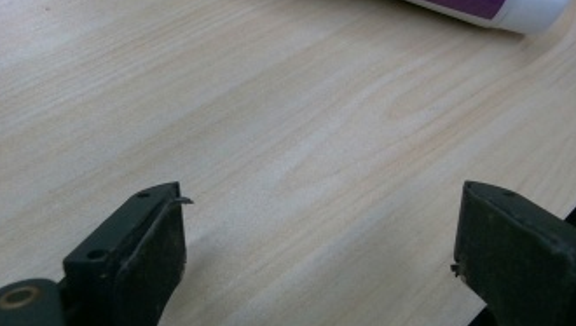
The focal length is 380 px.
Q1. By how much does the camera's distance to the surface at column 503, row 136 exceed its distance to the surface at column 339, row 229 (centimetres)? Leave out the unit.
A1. 2.3

